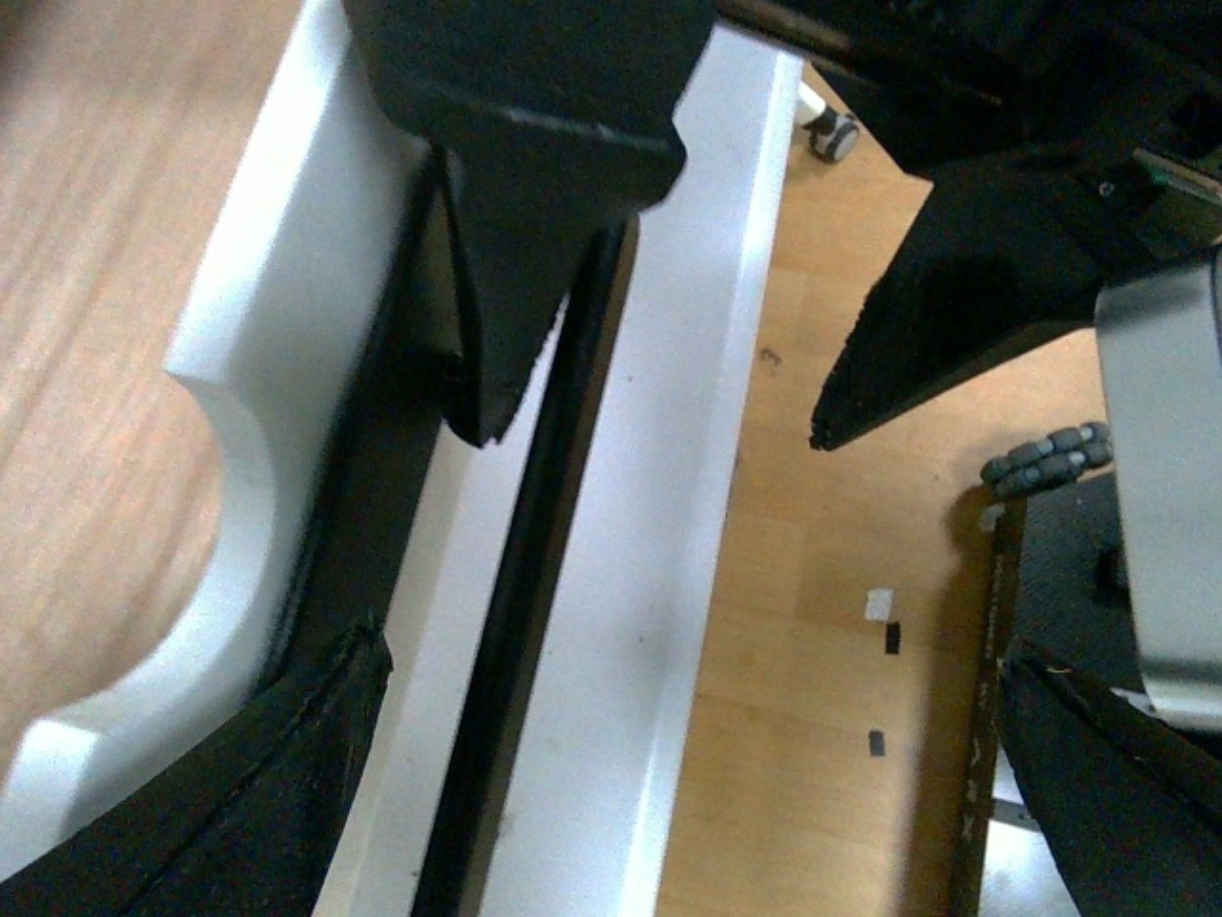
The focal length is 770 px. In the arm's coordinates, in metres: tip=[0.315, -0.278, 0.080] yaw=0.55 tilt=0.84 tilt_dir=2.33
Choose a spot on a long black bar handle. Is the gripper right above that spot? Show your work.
Long black bar handle: pixel (526, 593)
Going straight down, the gripper lands at: (765, 692)
Gap right in the picture ~ -0.022 m
Gap up in the picture ~ 0.006 m
Picture right, in the arm's axes = (cos(yaw), sin(yaw)) = (cos(0.55), sin(0.55)) = (0.853, 0.523)
Picture up, in the arm's axes = (-sin(yaw), cos(yaw)) = (-0.523, 0.853)
Move = gap right * picture right + gap up * picture up = -0.022 * (0.853, 0.523) + 0.006 * (-0.523, 0.853) = (-0.022, -0.006) m
Goal = tip + move = (0.315, -0.278) + (-0.022, -0.006) = (0.293, -0.284) m
Distance to move = sqrt((-0.022)**2 + (-0.006)**2) = 0.023 m
Lined up (within 0.02 m)? 0.023 >= 0.02, so no
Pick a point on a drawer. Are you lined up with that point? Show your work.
Drawer: pixel (258, 318)
Going straight down, the gripper lands at: (765, 692)
Gap right in the picture ~ -0.043 m
Gap up in the picture ~ 0.031 m
Picture right, in the arm's axes = (cos(yaw), sin(yaw)) = (cos(0.55), sin(0.55)) = (0.853, 0.523)
Picture up, in the arm's axes = (-sin(yaw), cos(yaw)) = (-0.523, 0.853)
Move = gap right * picture right + gap up * picture up = -0.043 * (0.853, 0.523) + 0.031 * (-0.523, 0.853) = (-0.053, 0.004) m
Goal = tip + move = (0.315, -0.278) + (-0.053, 0.004) = (0.262, -0.274) m
Distance to move = sqrt((-0.053)**2 + 0.004**2) = 0.053 m
Lined up (within 0.02 m)? 0.053 >= 0.02, so no
